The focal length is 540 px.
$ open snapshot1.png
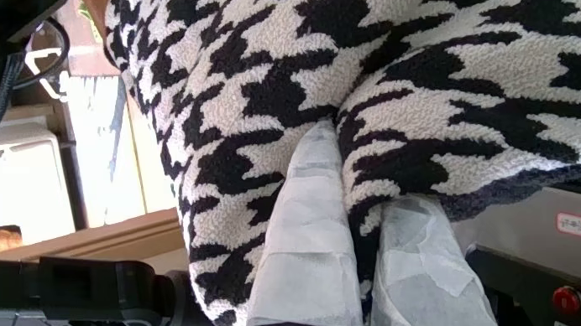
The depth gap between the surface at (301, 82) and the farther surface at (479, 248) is 46.4 cm.
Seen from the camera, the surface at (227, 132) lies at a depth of 17.1 cm.
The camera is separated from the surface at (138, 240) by 147.2 cm.
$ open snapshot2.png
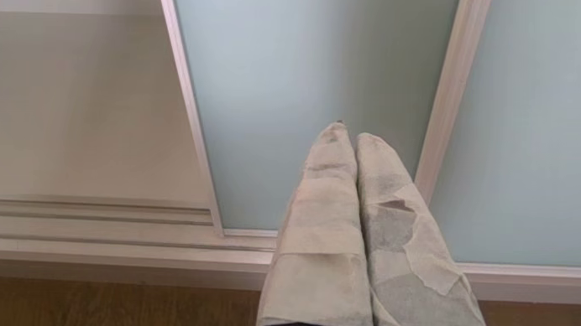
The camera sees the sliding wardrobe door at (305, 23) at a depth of 50.6 cm.
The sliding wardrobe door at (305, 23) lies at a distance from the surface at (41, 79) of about 72.1 cm.
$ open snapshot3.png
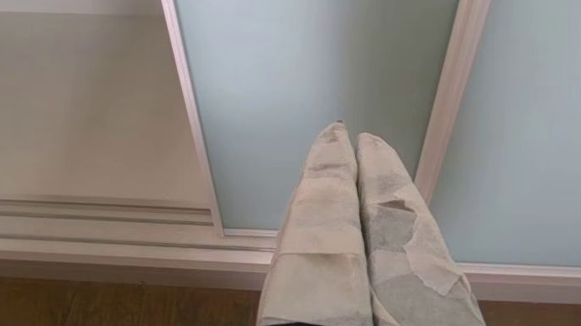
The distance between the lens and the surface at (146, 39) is 111.9 cm.
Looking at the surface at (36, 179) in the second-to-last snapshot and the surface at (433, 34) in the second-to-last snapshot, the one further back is the surface at (36, 179) in the second-to-last snapshot.
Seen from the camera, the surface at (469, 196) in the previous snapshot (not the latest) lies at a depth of 64.3 cm.
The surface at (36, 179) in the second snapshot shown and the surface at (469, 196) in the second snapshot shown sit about 67.4 cm from each other.
